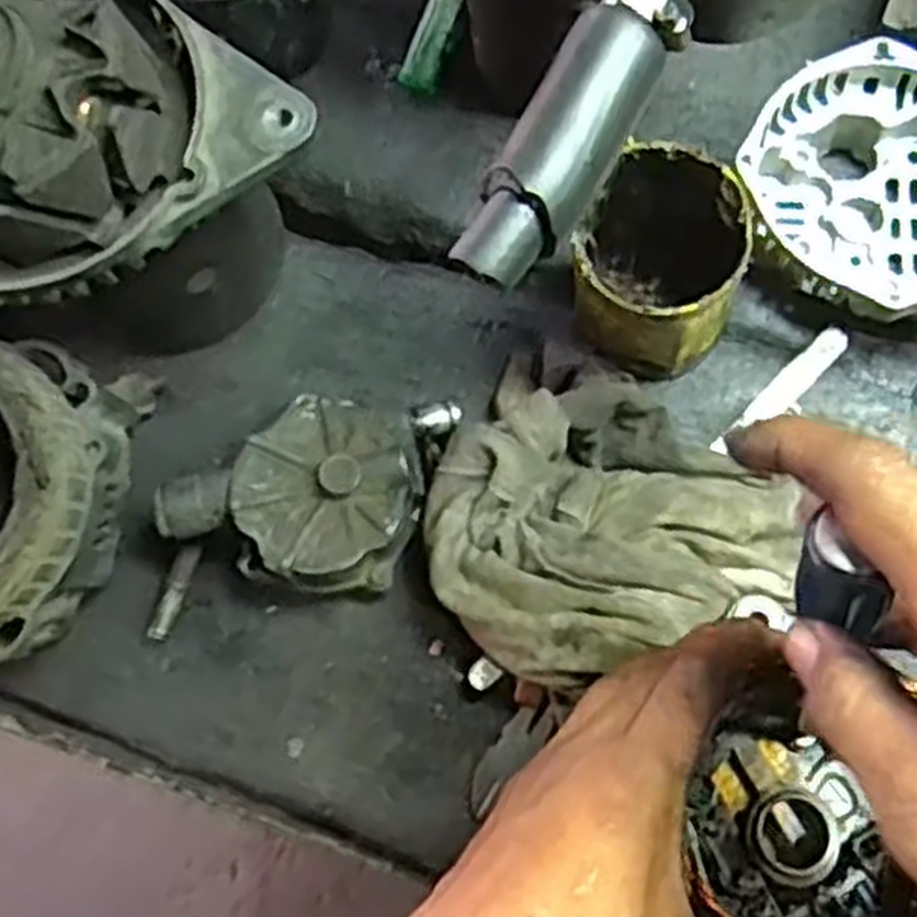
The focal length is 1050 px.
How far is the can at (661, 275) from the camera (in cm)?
47.3
